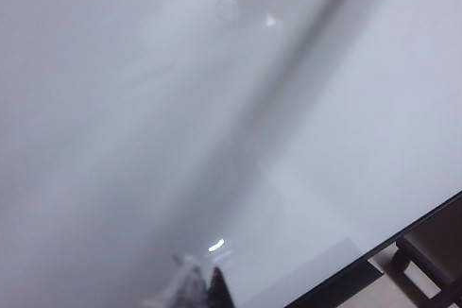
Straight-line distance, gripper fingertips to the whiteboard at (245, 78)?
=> The whiteboard is 25.6 centimeters away.
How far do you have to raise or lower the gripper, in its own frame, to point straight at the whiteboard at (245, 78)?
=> Move the gripper 6.3 centimeters down.
